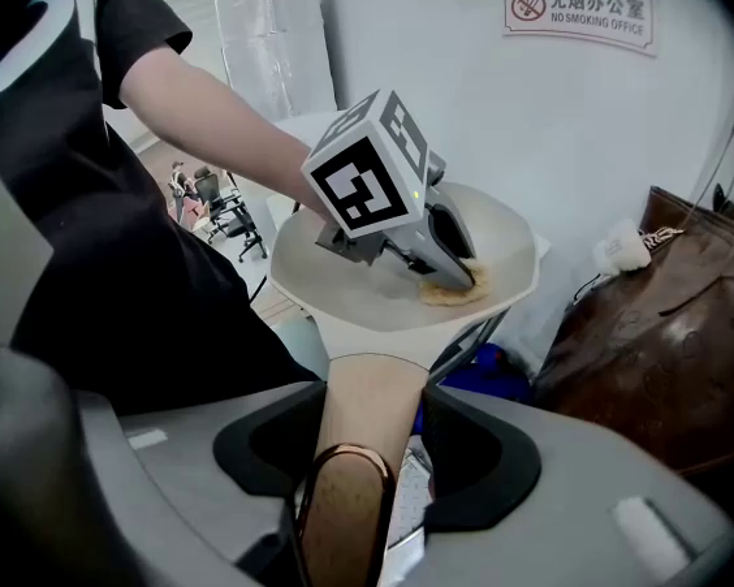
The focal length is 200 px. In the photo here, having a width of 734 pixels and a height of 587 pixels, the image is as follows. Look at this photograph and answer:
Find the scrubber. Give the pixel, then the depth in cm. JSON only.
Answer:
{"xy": [454, 284], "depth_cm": 19.0}

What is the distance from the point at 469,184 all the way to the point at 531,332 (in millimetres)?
395

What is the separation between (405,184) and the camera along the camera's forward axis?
0.10 m

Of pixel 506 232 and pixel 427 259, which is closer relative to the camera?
pixel 427 259

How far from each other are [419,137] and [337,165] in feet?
0.22

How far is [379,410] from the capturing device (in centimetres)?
8.3

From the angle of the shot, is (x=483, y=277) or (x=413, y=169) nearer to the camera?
(x=413, y=169)

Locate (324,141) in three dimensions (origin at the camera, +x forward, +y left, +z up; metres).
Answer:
(0.107, 0.029, 0.098)

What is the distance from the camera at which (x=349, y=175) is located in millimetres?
106

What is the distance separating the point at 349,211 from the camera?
13.1 centimetres

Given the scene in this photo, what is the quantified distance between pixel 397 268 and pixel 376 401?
22.4 centimetres

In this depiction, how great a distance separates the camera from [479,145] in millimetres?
322

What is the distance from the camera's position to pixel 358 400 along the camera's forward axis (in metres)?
0.09

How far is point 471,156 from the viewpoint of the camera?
353 millimetres

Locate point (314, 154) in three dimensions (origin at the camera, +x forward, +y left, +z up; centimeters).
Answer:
(10.7, 3.4, 8.8)

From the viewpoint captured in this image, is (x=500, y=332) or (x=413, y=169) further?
(x=500, y=332)

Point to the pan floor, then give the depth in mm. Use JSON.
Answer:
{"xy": [363, 276], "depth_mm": 285}

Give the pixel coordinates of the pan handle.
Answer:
[349,484]

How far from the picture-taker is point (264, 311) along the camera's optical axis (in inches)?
70.71

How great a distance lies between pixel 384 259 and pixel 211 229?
3928 mm
